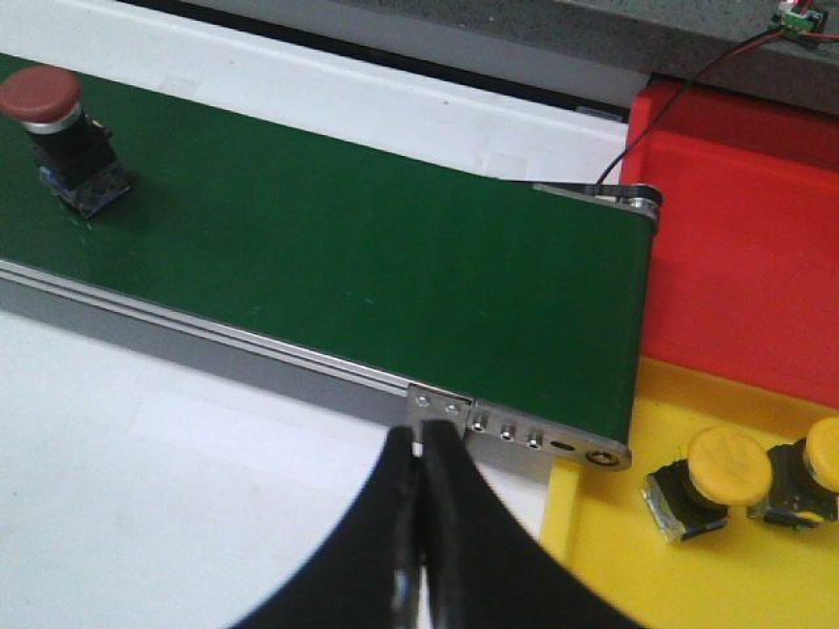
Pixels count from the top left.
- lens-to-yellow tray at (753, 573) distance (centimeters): 34.7
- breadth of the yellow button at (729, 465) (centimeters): 3.7
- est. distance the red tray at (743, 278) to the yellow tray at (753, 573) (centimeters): 19.8
